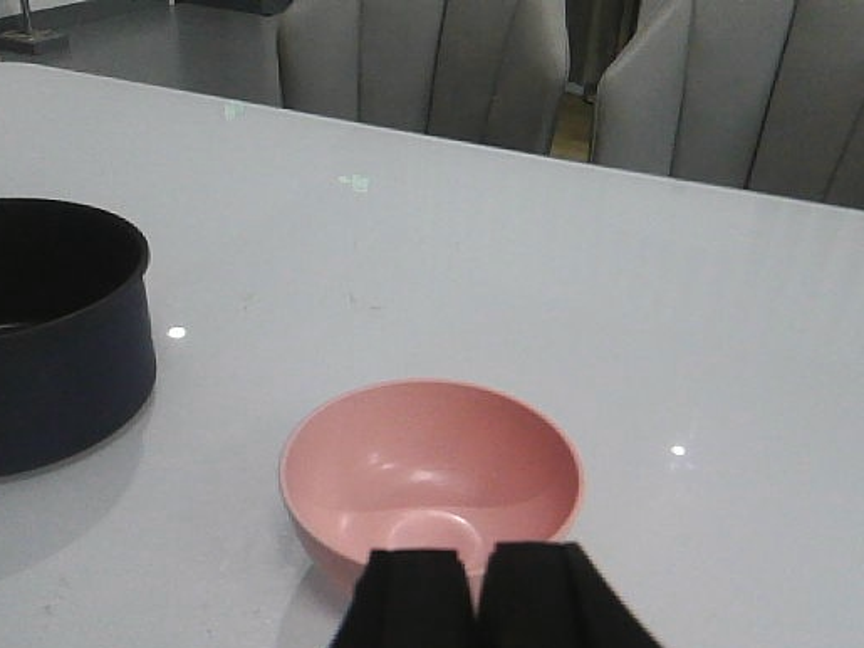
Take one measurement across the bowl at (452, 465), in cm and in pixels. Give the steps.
Real size ≈ 13.0 cm
Edge pixels: (280, 482), (581, 486)
Size in the image = √((581 − 280)² + (486 − 482)²) = 301 px
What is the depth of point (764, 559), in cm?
41.1
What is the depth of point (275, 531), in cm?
40.3
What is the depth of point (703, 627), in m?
0.37
